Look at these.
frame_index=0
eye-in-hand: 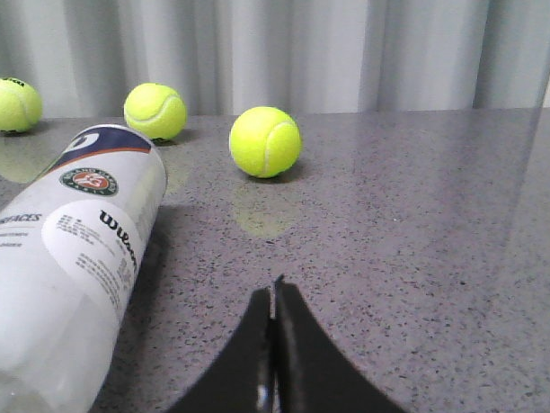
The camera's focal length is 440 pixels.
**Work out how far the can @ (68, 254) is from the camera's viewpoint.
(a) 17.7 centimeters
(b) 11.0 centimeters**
a

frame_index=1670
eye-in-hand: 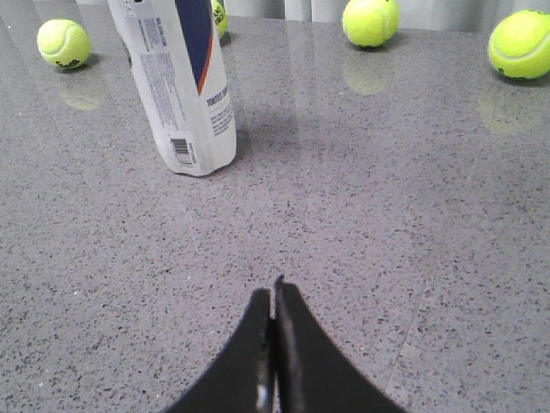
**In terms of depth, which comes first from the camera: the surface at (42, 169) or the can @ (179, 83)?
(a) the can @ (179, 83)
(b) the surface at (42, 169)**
a

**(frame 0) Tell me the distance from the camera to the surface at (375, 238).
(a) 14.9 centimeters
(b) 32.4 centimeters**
b

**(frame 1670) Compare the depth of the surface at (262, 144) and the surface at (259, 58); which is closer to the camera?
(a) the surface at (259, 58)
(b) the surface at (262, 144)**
b

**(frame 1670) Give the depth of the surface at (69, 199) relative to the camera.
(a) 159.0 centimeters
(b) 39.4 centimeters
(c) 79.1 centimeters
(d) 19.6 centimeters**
b

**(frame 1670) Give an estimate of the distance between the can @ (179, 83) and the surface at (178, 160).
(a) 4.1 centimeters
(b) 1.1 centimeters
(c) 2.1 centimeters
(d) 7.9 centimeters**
d

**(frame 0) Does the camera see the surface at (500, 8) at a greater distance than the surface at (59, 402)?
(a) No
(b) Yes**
b

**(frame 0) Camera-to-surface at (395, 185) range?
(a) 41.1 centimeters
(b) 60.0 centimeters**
a

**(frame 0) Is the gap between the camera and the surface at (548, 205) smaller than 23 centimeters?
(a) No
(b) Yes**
a

